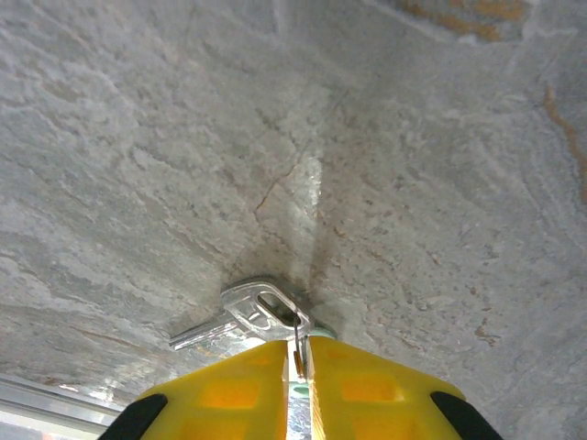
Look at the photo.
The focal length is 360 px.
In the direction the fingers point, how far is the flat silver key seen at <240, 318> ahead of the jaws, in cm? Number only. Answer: 1.4
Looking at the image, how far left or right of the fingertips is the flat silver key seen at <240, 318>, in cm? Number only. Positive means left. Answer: 1.7
